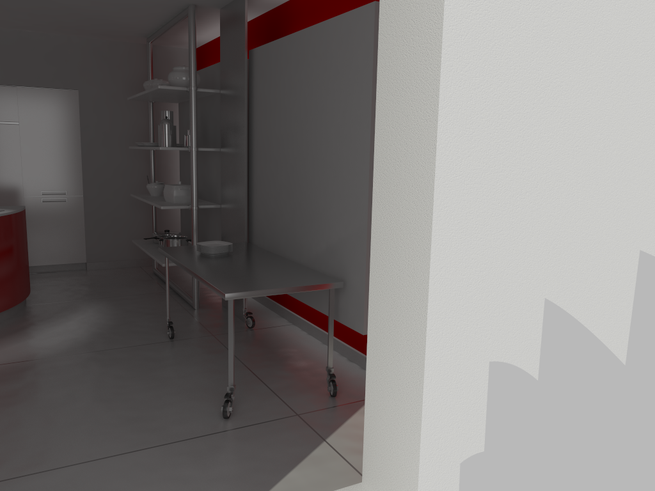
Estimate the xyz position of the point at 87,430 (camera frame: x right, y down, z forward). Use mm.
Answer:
(-1215, 939, 2876)

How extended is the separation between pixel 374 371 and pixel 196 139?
3524 millimetres

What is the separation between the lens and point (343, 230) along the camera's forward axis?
11.0 feet

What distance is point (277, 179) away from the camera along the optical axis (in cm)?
414

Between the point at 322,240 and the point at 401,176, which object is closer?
the point at 401,176

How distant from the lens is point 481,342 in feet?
5.61

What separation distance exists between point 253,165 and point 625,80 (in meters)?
3.12

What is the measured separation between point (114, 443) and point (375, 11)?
2.54 m

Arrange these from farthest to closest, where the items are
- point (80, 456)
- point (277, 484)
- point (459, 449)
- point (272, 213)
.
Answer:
point (272, 213) → point (80, 456) → point (277, 484) → point (459, 449)

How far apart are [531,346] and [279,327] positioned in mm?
3033

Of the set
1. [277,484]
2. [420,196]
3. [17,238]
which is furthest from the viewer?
[17,238]

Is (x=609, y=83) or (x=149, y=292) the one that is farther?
(x=149, y=292)

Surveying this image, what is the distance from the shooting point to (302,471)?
2.55m

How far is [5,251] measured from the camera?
4.57 m

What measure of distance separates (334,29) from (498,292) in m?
2.18

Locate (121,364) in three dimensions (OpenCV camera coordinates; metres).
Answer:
(-1.37, 0.79, 3.77)

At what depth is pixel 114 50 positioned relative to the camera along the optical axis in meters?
6.38

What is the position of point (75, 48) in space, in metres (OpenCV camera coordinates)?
(-2.75, -2.15, 6.19)

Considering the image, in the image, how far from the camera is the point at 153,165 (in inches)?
249

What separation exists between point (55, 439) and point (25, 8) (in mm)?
3955

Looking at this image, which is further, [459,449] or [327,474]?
[327,474]

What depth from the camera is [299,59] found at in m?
3.72

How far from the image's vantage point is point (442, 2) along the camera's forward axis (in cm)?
146
